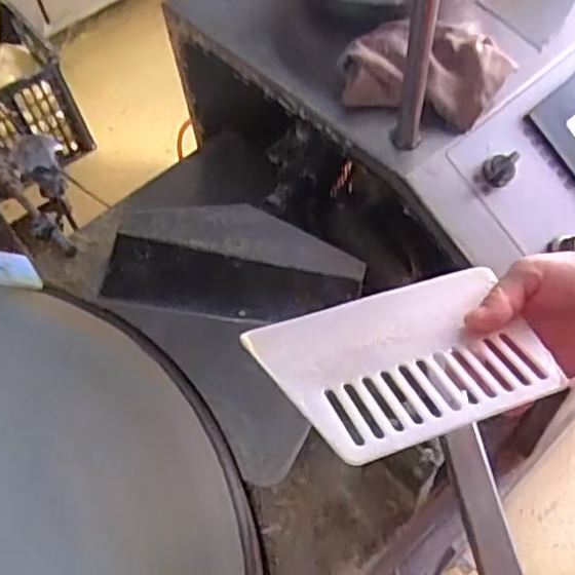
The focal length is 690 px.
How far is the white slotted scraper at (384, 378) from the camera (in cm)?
40.1
